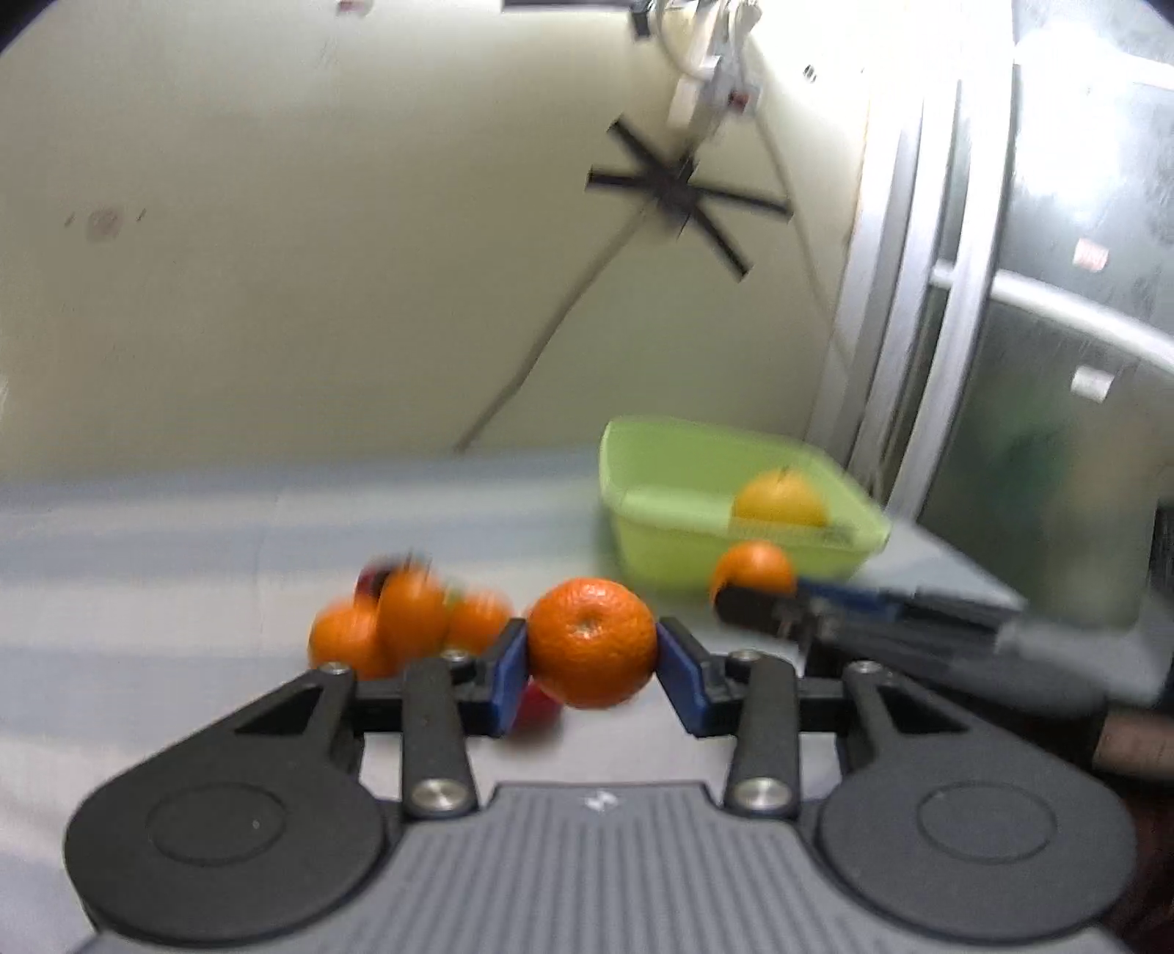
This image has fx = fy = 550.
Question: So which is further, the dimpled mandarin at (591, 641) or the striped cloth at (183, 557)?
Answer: The striped cloth.

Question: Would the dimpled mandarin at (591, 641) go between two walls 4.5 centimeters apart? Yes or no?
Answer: Yes.

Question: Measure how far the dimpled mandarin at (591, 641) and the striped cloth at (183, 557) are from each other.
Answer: About 288 millimeters.

